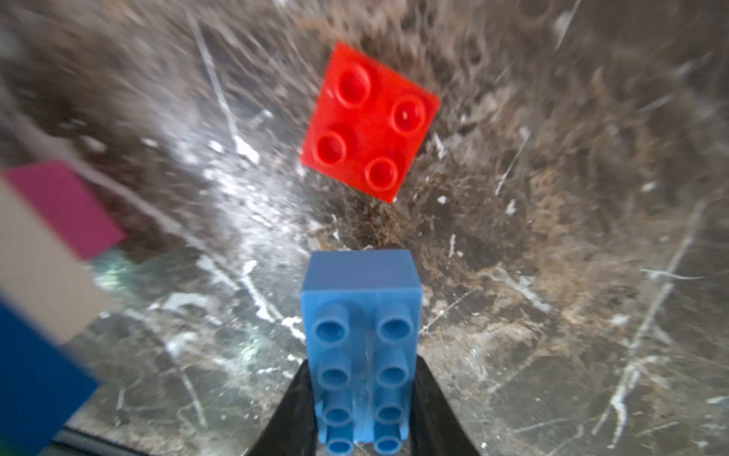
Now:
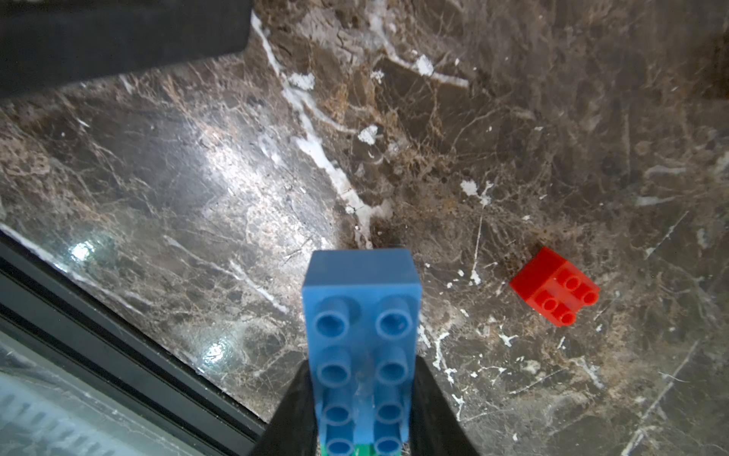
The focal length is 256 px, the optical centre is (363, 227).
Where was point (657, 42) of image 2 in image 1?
out of view
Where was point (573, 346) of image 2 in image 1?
[476, 249]
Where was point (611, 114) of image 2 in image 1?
out of view
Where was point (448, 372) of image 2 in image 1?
[288, 323]
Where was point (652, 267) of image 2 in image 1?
[582, 58]
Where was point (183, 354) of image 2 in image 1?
out of view
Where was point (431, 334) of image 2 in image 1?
[227, 267]
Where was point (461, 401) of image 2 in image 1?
hidden
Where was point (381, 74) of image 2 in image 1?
out of view
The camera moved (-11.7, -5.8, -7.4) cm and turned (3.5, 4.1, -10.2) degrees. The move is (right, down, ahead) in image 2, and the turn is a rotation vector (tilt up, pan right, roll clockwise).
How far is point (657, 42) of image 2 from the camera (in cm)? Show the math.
Match in image 1: out of view, so can't triangulate
Estimated depth ≈ 12.4 cm
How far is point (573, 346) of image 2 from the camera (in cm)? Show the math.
Match in image 1: (476, 249)
Lens distortion: small
With the camera's turn undone = (476, 249) rotated by (-3.5, -4.1, 10.2) degrees = (449, 282)
Disparity in x = 449 − 573 = -124 px
Pixels from centre = 449 − 363 = 86 px
Depth = (focal length × move right − pixels from centre × move ahead) / disparity = (256 × (-11.7) − 86 × (-7.4)) / (-124) = (-2995.2 − (-636.4)) / (-124) = -2358.8 / (-124) = 19.0 cm
